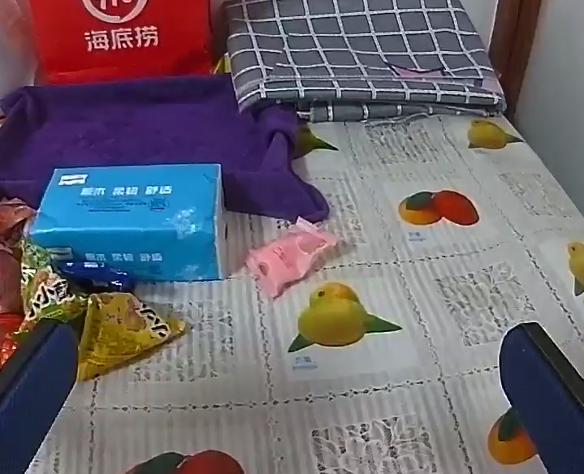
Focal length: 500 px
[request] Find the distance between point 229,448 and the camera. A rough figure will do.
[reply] 309 millimetres, roughly.
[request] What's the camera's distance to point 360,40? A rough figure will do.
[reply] The camera is 634 millimetres from point 360,40.
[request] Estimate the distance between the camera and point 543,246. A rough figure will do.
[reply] Depth: 435 millimetres.
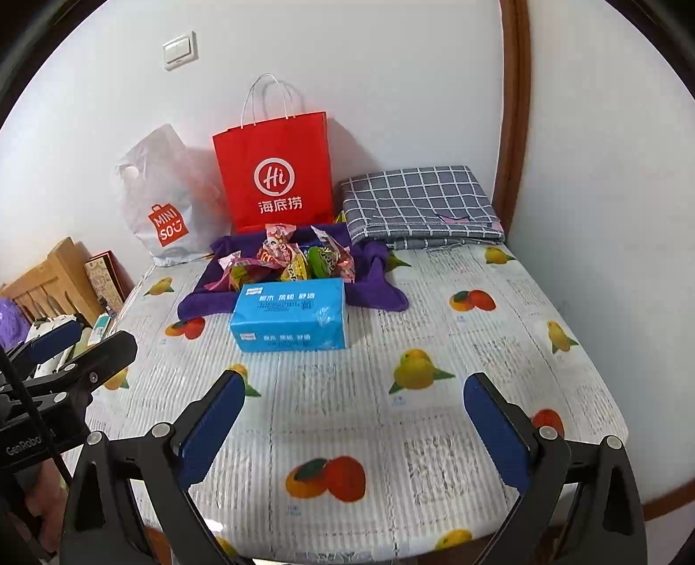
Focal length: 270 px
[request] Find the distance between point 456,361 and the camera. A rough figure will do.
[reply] 332 millimetres, roughly.
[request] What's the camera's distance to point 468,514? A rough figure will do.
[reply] The camera is 178 millimetres from point 468,514.
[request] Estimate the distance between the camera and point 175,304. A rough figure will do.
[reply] Depth: 468 millimetres.
